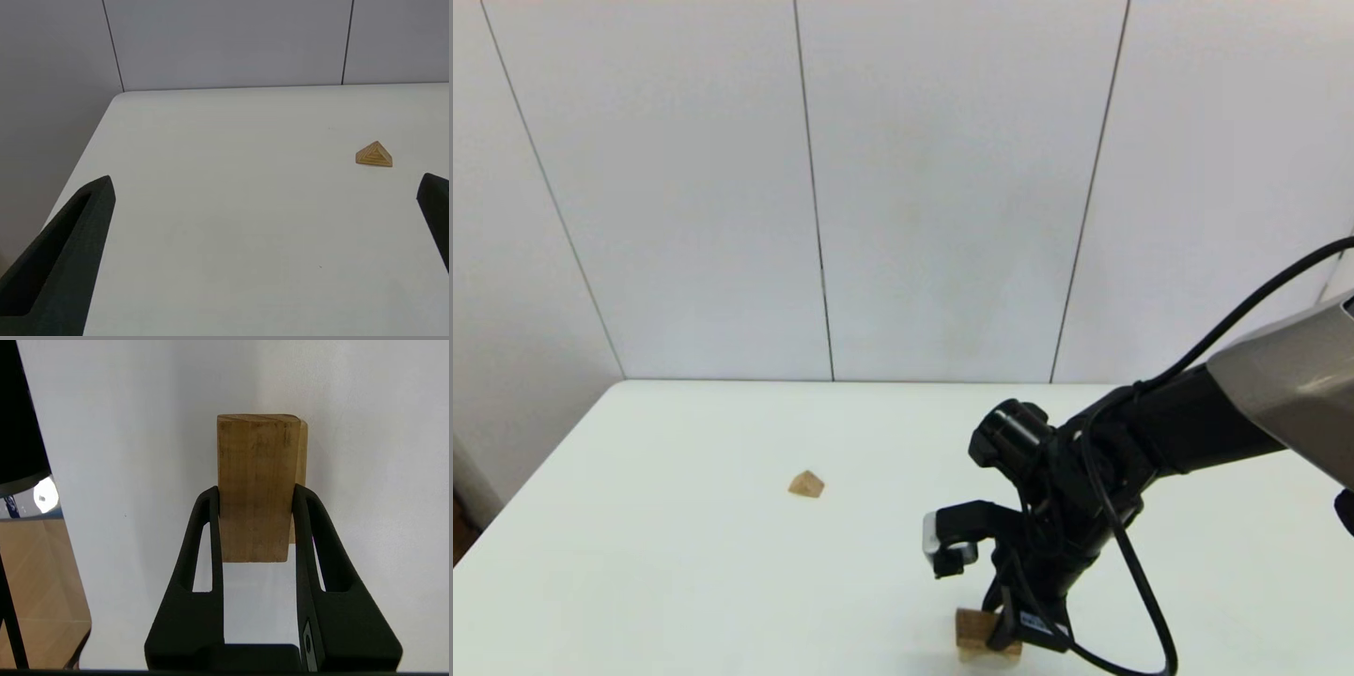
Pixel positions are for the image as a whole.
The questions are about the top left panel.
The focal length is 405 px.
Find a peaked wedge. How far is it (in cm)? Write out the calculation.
Location: (375, 156)
Opposite edges: (358, 152), (390, 154)
Size in pixels = sqrt((390 - 358)^2 + (154 - 152)^2) = 32 px
Real size ≈ 4.2 cm
Distance = focal length * real size / size in pixels = 405 * 4.2 / 32 = 53.2 cm
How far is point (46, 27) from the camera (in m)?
0.656
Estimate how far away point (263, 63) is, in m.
0.695
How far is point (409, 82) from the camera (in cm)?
72.1
